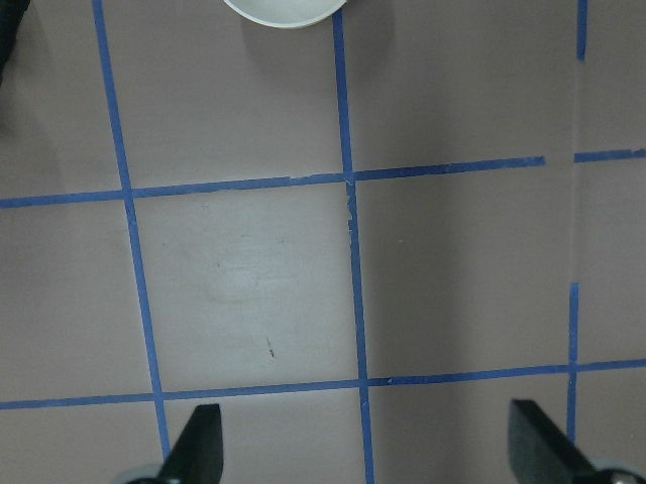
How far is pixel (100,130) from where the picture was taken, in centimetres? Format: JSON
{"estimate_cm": 49.0}
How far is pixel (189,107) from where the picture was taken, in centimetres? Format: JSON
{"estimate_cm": 48.5}
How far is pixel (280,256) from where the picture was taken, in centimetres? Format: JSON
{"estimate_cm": 51.4}
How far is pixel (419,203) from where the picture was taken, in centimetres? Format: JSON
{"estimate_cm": 50.2}
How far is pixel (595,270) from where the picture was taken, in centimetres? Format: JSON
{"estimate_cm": 51.5}
